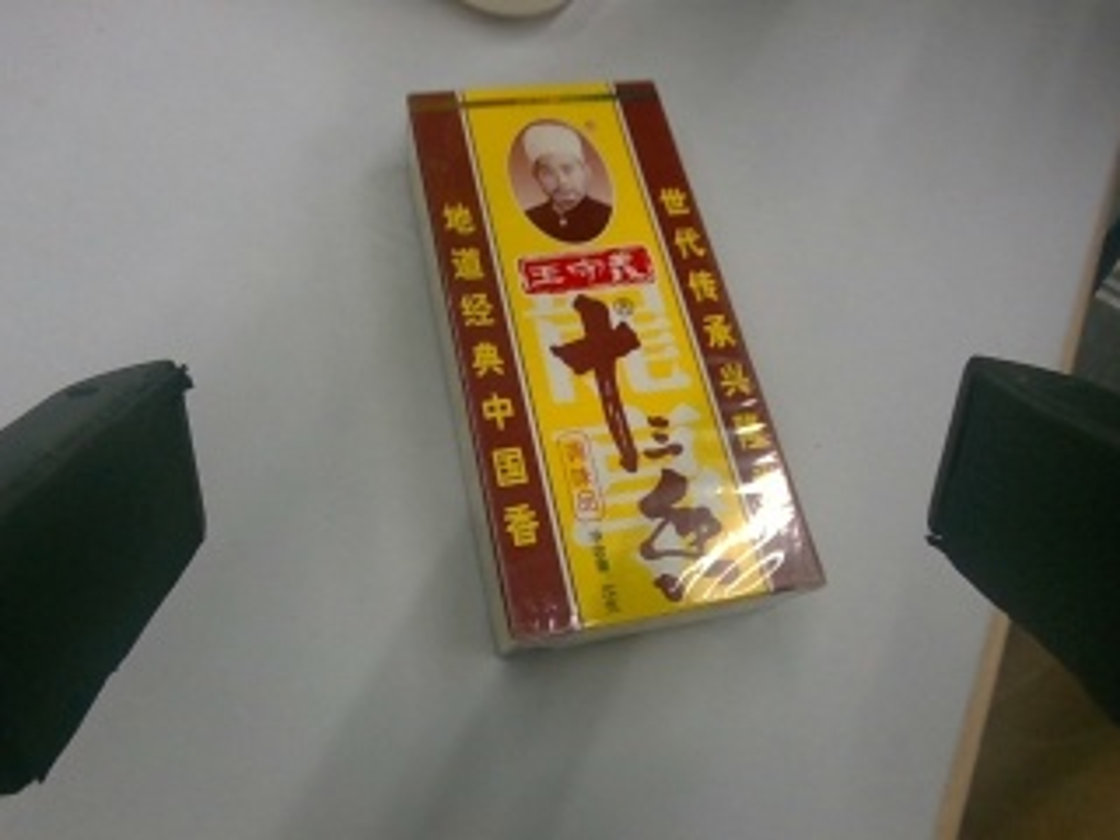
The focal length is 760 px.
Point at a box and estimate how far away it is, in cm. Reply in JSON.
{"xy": [635, 498], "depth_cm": 13.8}
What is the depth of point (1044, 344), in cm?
19.7
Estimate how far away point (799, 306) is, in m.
0.190
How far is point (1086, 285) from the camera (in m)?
0.208
